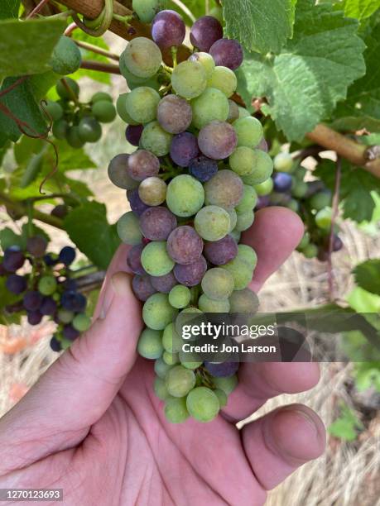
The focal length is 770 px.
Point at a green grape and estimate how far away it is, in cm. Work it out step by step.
Pixel: (209, 107)
Opposite edges: (193, 122), (223, 95)
Size in the image = √((223 - 193)² + (122 - 95)²) = 40 px
Physical size ≈ 1.3 cm
Depth = focal length × physical size / size in the image = 770 × 1.3 / 40 = 25.0 cm
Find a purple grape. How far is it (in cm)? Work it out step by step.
Pixel: (218, 140)
Opposite edges: (199, 145), (235, 134)
Size in the image = √((235 - 199)² + (145 - 134)²) = 38 px
Physical size ≈ 1.2 cm
Depth = focal length × physical size / size in the image = 770 × 1.2 / 38 = 24.3 cm
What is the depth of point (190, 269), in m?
0.248
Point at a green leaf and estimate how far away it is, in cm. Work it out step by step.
Pixel: (93, 232)
Opposite edges: (79, 206), (108, 264)
Size in the image = √((108 - 79)² + (264 - 206)²) = 65 px
Physical size ≈ 3.2 cm
Depth = focal length × physical size / size in the image = 770 × 3.2 / 65 = 37.9 cm
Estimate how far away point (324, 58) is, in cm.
30.1
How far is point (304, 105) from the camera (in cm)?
30.0
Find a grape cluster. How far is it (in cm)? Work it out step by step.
Pixel: (188, 199)
Opposite edges: (178, 14), (194, 417)
Size in the image = √((194 - 178)² + (417 - 14)²) = 403 px
Physical size ≈ 13.0 cm
Depth = focal length × physical size / size in the image = 770 × 13.0 / 403 = 24.8 cm
